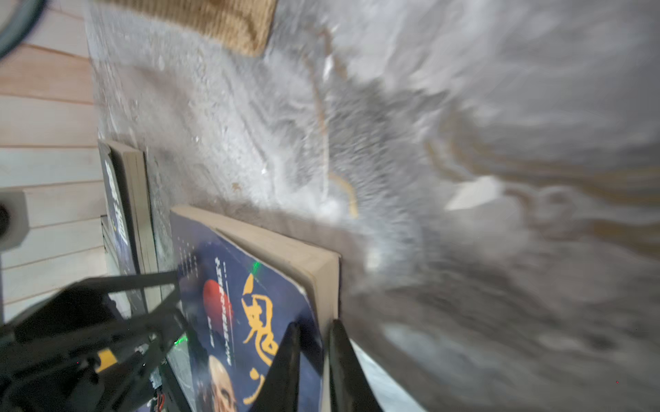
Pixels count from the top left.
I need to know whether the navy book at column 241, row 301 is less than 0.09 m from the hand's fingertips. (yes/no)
Yes.
